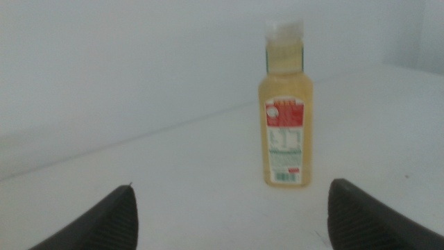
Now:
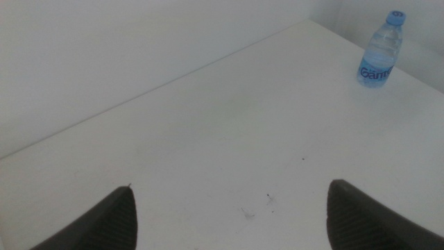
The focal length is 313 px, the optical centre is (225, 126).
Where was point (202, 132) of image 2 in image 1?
[259, 152]
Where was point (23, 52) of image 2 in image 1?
[71, 43]
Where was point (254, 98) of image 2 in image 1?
[326, 122]
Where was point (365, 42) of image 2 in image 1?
out of view
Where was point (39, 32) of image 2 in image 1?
[91, 24]
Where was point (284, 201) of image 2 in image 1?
hidden
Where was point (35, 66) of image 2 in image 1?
[81, 63]
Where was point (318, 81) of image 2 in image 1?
[409, 107]
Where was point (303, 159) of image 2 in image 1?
[407, 180]
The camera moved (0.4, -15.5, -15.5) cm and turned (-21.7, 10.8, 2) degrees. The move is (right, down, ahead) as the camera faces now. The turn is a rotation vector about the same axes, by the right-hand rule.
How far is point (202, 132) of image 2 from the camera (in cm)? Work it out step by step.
Match in image 1: (259, 152)
Lens distortion: small
With the camera's turn undone = (259, 152) rotated by (21.7, -10.8, -2) degrees = (198, 30)
Disparity in y = 30 - 132 = -102 px
Pixels from centre = 30 - 126 = -96 px
Depth = (focal length * move down - pixels from centre * move ahead) / disparity = (313 * (-15.5) - (-96) * (-15.5)) / (-102) = (-4851.5 - 1488) / (-102) = -6339.5 / (-102) = 62.2 cm
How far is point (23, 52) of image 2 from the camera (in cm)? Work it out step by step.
Match in image 1: (71, 43)
Lens distortion: small
With the camera's turn undone = (71, 43) rotated by (21.7, -10.8, -2) degrees = (-64, -122)
Disparity in y = -122 - 52 = -174 px
Pixels from centre = -122 - 126 = -248 px
Depth = (focal length * move down - pixels from centre * move ahead) / disparity = (313 * (-15.5) - (-248) * (-15.5)) / (-174) = (-4851.5 - 3844) / (-174) = -8695.5 / (-174) = 50.0 cm
